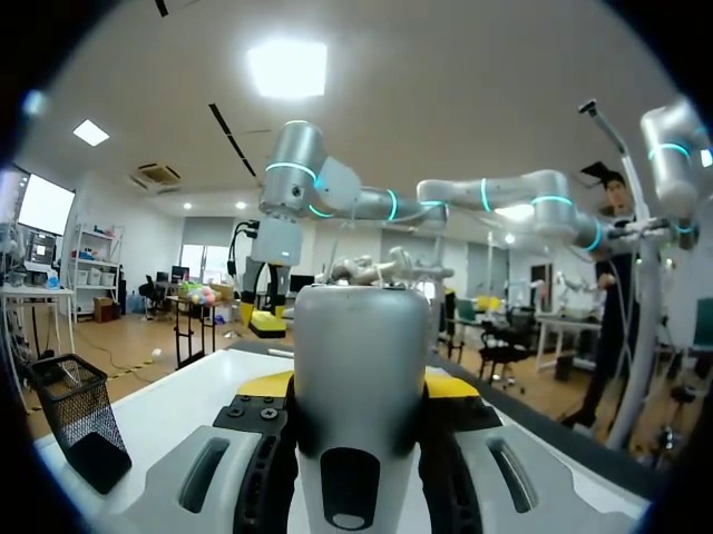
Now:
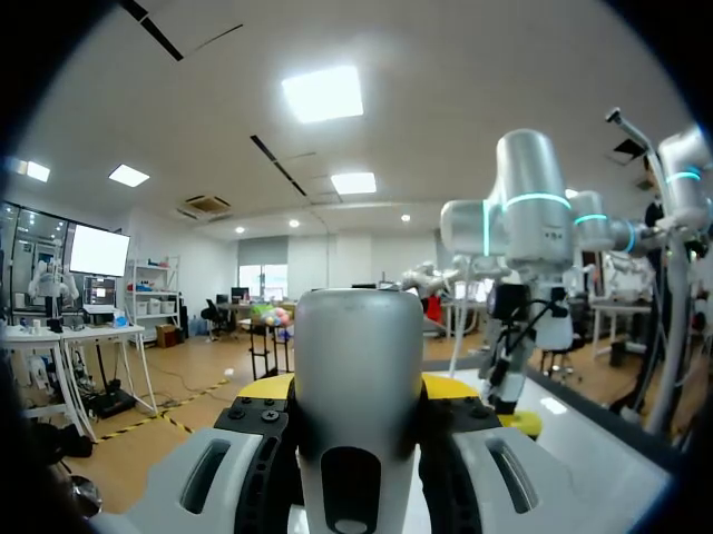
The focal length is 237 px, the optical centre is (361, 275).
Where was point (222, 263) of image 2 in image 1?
[166, 239]
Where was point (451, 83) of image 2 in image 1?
[421, 76]
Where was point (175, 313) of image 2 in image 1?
[114, 286]
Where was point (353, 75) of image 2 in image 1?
[322, 51]
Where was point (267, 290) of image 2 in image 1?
[207, 273]
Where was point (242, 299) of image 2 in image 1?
[181, 279]
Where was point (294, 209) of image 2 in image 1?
[242, 190]
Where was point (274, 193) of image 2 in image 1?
[224, 169]
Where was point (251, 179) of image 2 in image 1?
[203, 151]
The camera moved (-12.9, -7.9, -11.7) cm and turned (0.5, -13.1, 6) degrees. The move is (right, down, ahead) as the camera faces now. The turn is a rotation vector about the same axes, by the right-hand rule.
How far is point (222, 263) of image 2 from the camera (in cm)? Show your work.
Same point in image 1: (166, 239)
Lens distortion: too large to triangulate
Depth by eye ≈ 512.1 cm
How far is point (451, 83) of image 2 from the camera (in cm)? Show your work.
Same point in image 1: (421, 76)
Lens distortion: too large to triangulate
Depth by eye ≈ 136.2 cm
